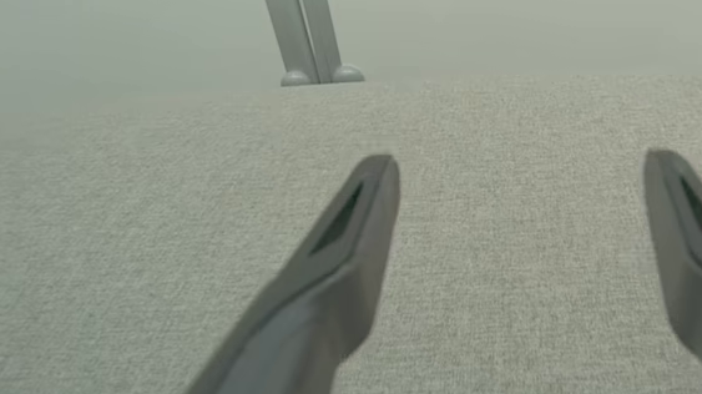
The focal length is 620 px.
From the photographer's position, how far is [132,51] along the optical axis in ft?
2.799

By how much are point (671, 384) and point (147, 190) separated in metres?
0.286

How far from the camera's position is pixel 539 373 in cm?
22.2

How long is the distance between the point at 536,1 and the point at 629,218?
20.11 inches

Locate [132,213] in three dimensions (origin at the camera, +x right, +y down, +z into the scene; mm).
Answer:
(-110, 7, 356)

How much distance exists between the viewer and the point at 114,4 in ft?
2.684

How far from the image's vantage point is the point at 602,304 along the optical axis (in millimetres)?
238

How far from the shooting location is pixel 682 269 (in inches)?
3.06

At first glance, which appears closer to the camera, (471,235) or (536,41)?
(471,235)

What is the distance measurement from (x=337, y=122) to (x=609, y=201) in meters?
0.184

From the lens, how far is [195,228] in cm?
33.4

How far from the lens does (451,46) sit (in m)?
0.768

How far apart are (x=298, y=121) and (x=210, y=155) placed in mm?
58

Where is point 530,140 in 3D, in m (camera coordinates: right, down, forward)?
(0.103, -0.032, 0.344)

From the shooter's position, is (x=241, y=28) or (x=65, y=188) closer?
(x=65, y=188)

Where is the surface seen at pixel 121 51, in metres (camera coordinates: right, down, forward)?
(-0.289, -0.189, 0.856)

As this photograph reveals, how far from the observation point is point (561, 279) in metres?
0.253

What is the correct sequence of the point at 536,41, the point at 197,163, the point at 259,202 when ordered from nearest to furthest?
the point at 259,202
the point at 197,163
the point at 536,41

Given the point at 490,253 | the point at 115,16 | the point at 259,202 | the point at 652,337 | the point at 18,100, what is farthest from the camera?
the point at 18,100

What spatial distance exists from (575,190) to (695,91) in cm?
14.0

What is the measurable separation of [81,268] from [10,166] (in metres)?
0.146

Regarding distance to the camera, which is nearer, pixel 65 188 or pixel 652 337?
pixel 652 337

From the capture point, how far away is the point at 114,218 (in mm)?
355
